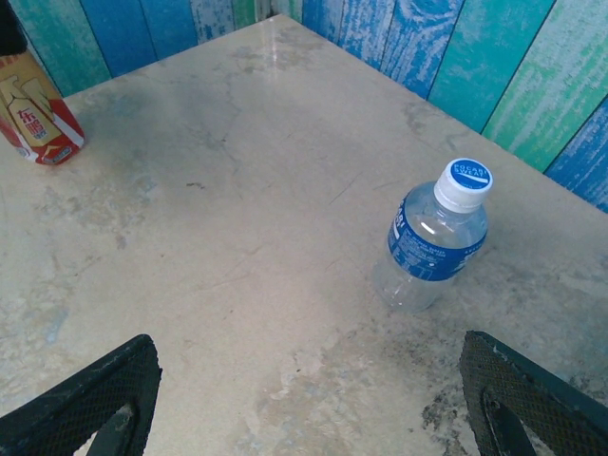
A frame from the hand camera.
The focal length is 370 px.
Prompt: Would the claim that the bottle at (438, 230) is larger than the white cap at (463, 185) be incorrect for the real objects?
A. no B. yes
Response: A

Prompt: If this photo were rotated a quarter turn clockwise, which part would the bottle at (438, 230) end up in, top or bottom?
A. top B. bottom
Response: B

Prompt: If someone assumed the white cap at (463, 185) was exactly as large as the bottle at (438, 230), would they underestimate or overestimate the size of the white cap at (463, 185)?
A. overestimate B. underestimate
Response: A

